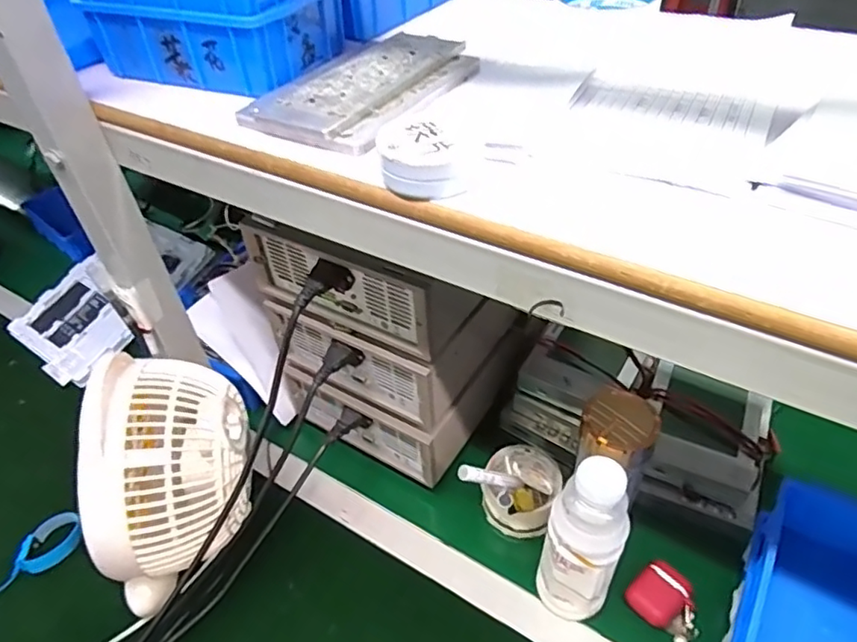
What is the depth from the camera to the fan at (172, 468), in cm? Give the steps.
Edge pixels: (173, 359), (138, 617)
True size across the view ≈ 25.7 cm
Size in pixels = √((173 − 138)² + (617 − 359)²) = 260 px
Focal length ≈ 590 px
Depth = focal length × true size / size in pixels = 590 × 25.7 / 260 = 58.3 cm
